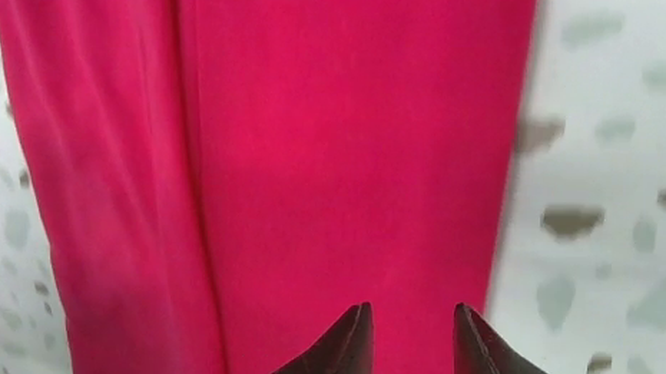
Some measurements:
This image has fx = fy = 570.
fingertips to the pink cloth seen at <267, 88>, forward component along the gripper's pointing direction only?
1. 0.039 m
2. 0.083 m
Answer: 2. 0.083 m
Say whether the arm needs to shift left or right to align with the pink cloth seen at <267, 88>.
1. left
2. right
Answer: 1. left
